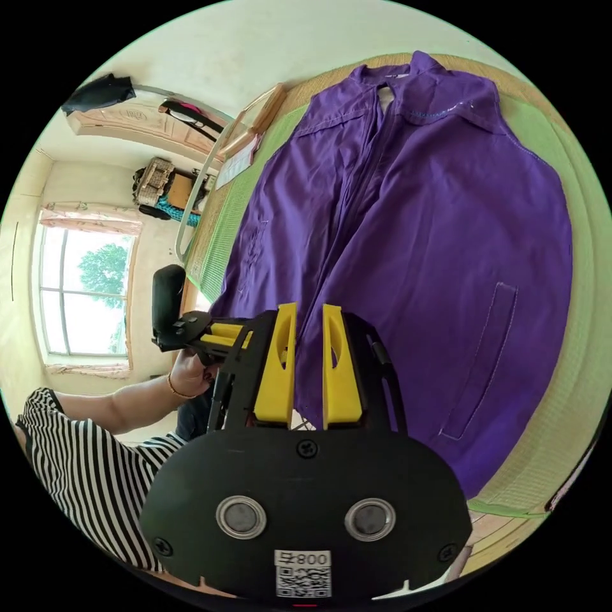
Tell me the depth offset from the surface at 319,185 to the surface at 272,162. A rough figure will do. approx. 8 cm
Does the surface at 332,388 lie beyond 5 cm of the camera? True or false? true
Is the surface at 212,209 further away from the camera than the surface at 288,286? True or false? true
Need to know the nearer one: the surface at 201,421 or the surface at 240,237. the surface at 201,421
Give me the direct distance from the surface at 212,209 to the surface at 319,185. A rough figure will do. approx. 64 cm
